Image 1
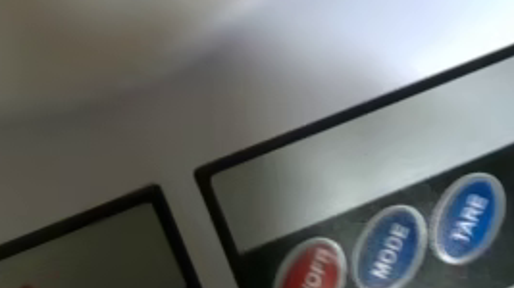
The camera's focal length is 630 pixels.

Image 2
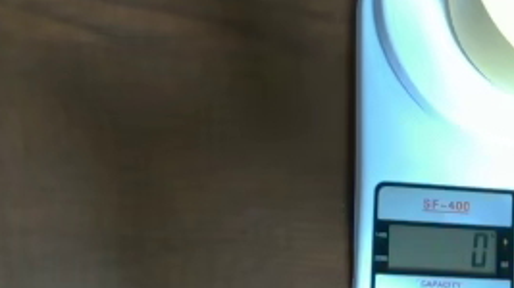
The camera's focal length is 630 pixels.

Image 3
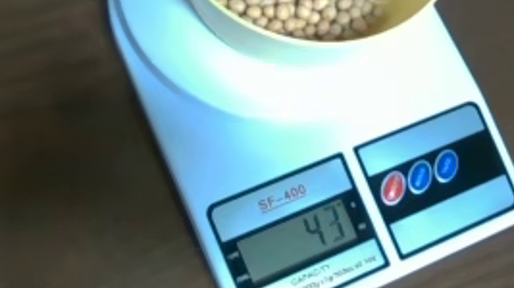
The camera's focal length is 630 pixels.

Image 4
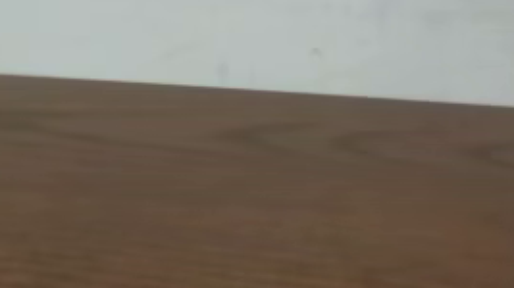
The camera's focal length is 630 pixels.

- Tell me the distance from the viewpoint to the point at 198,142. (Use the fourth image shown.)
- Approximately 51.4 cm.
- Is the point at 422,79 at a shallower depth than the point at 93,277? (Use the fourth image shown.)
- no
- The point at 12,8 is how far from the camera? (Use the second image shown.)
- Roughly 30.8 cm.
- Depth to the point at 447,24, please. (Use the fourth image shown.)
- Around 58.0 cm.
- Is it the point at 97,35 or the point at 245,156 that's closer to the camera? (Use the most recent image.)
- The point at 245,156 is nearer the lens.
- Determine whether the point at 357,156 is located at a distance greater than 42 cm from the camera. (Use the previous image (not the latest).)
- no
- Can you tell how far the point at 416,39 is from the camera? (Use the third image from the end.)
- 28.8 cm or so.
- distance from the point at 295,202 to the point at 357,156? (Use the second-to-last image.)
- Best guess: 3.6 cm.
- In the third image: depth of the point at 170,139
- 27.5 cm.
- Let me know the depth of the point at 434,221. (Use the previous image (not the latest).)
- The camera is 28.5 cm from the point at 434,221.
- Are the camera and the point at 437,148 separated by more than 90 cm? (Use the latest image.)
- no
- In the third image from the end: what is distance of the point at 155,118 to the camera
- Depth: 30.0 cm.
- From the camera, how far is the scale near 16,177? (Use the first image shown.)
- Roughly 9.1 cm from the viewpoint.
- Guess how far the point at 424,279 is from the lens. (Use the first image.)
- I'd say 10.2 cm.
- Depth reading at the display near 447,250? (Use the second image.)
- I'd estimate 28.0 cm.
